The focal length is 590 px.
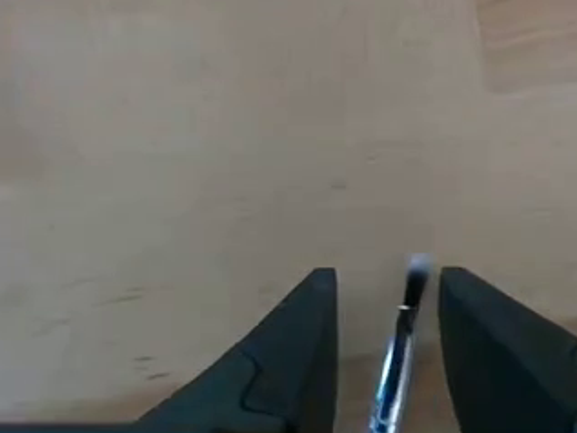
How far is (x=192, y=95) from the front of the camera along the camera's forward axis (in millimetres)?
114

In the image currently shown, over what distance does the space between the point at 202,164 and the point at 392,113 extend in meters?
0.037

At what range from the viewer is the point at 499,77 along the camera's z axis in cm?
10.8

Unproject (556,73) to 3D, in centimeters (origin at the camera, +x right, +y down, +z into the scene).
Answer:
(5.0, -2.7, 10.7)

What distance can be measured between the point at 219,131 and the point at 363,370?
0.053 m

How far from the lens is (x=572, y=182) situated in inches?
4.24

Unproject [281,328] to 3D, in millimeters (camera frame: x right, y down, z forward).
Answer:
(-1, 15, 80)

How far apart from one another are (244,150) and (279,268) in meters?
0.024

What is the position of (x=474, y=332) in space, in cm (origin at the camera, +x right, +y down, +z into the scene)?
(2.7, 1.7, 8.4)

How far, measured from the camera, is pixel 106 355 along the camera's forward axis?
12.0cm

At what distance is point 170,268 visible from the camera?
0.385 ft

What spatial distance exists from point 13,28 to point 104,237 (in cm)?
4.4

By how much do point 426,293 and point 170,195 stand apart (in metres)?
0.053

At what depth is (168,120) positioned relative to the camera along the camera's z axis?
11.5 cm

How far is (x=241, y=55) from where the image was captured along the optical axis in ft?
0.370

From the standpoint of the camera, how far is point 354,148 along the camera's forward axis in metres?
0.112

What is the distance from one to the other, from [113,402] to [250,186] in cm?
5.0

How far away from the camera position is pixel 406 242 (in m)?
0.112
